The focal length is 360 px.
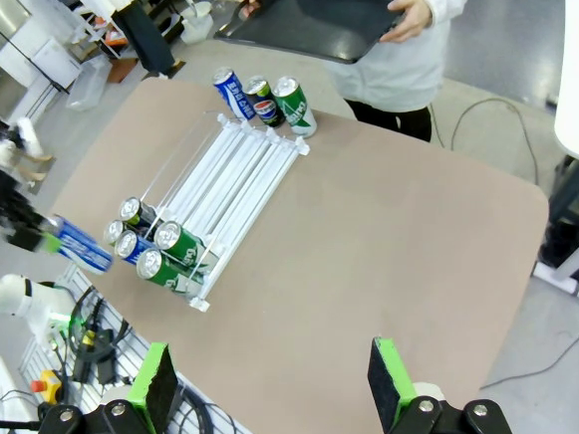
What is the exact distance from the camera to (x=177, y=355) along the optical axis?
69.1 centimetres

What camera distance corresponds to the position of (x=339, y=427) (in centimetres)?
50.0

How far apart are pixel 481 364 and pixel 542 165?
128.3 cm

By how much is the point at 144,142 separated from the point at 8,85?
3.383 m

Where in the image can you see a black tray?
(310, 21)

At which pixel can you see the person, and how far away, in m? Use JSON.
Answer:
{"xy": [413, 66], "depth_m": 0.746}

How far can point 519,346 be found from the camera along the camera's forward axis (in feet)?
3.572

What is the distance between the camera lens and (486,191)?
1.753 ft

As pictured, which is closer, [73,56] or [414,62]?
[414,62]

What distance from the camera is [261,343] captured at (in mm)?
630

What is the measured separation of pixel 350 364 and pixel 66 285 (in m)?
0.812

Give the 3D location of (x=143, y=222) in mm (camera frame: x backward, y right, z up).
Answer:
(-627, -267, -8)

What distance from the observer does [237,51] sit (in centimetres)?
246.8

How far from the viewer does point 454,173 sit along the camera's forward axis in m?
0.573

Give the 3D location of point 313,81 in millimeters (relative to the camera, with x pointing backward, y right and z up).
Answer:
(-1979, 141, 776)

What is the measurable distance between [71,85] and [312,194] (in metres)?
3.781

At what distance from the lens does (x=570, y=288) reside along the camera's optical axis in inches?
41.03

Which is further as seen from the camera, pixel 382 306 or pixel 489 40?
pixel 489 40

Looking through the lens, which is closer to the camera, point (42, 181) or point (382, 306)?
point (382, 306)
